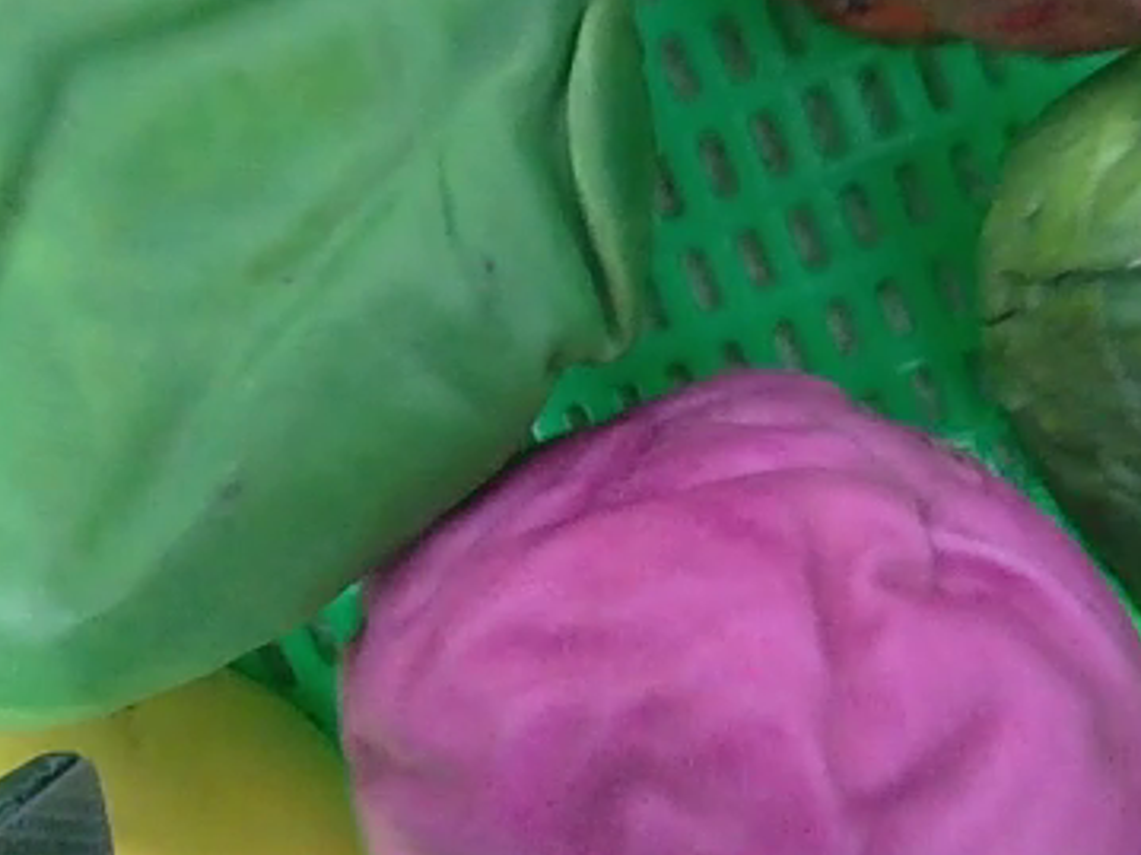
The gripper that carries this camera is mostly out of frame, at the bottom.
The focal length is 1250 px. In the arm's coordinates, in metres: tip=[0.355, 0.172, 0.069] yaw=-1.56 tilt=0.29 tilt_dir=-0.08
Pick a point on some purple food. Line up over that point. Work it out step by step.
Purple food: pixel (783, 745)
Going straight down, the gripper lands at: (661, 818)
Error right in the picture ≈ 0.008 m
Error up in the picture ≈ 0.012 m
Picture right, in the arm's axes = (cos(yaw), sin(yaw)) = (cos(-1.56), sin(-1.56)) = (0.011, -1.000)
Picture up, in the arm's axes = (-sin(yaw), cos(yaw)) = (1.000, 0.011)
Move = error right · picture right + error up · picture up = 0.008 · (0.011, -1.000) + 0.012 · (1.000, 0.011) = (0.012, -0.008) m
Goal = tip + move = (0.355, 0.172) + (0.012, -0.008) = (0.367, 0.164) m
Distance to move = √(0.012² + (-0.008)²) = 0.014 m
Lined up before the move (within 0.02 m)? 0.014 < 0.02, so yes
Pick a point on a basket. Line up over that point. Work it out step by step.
Basket: pixel (831, 189)
Going straight down, the gripper lands at: (661, 818)
Error right in the picture ≈ 0.021 m
Error up in the picture ≈ 0.046 m
Picture right, in the arm's axes = (cos(yaw), sin(yaw)) = (cos(-1.56), sin(-1.56)) = (0.011, -1.000)
Picture up, in the arm's axes = (-sin(yaw), cos(yaw)) = (1.000, 0.011)
Move = error right · picture right + error up · picture up = 0.021 · (0.011, -1.000) + 0.046 · (1.000, 0.011) = (0.046, -0.020) m
Goal = tip + move = (0.355, 0.172) + (0.046, -0.020) = (0.401, 0.152) m
Distance to move = √(0.046² + (-0.020)²) = 0.050 m
Lined up before the move (within 0.02 m)? 0.050 ≥ 0.02, so no
